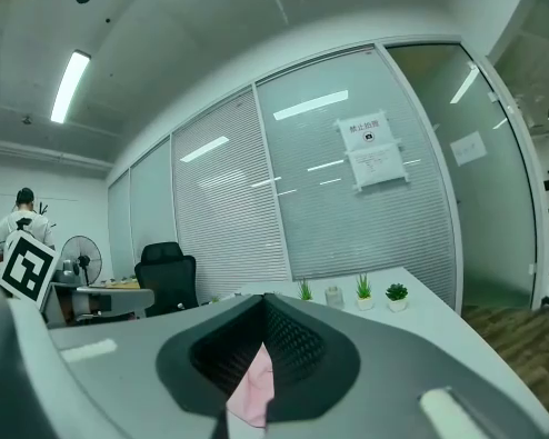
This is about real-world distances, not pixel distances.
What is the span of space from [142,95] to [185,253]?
2.54m

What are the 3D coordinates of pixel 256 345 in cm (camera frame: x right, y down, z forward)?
(-1.1, 8.5, 9.8)

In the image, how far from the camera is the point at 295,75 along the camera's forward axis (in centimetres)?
109.9

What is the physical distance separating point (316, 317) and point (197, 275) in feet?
5.28

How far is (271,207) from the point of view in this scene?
116.3 centimetres

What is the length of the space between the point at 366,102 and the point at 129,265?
3.31 metres

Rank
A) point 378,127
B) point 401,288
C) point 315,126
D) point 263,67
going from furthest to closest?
1. point 263,67
2. point 315,126
3. point 378,127
4. point 401,288

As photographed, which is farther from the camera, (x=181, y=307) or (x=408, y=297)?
(x=181, y=307)

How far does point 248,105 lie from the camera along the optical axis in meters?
1.25

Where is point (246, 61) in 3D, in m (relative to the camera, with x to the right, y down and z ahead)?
(-0.262, -1.556, 1.259)

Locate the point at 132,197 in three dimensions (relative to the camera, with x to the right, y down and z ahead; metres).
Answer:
(-2.008, -0.302, 1.924)

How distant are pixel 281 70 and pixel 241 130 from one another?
0.63 m

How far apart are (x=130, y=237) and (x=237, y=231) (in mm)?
1891

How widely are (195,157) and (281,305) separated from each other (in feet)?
5.54

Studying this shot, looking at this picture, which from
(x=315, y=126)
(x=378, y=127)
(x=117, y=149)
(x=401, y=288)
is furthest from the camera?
(x=117, y=149)

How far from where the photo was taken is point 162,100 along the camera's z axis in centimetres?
171.3

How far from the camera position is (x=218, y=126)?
4.454 feet

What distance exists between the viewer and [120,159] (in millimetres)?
2143

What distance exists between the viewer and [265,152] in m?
1.18

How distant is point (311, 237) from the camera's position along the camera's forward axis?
1074mm

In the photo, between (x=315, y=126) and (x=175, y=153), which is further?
(x=175, y=153)

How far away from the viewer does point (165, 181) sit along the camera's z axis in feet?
5.33
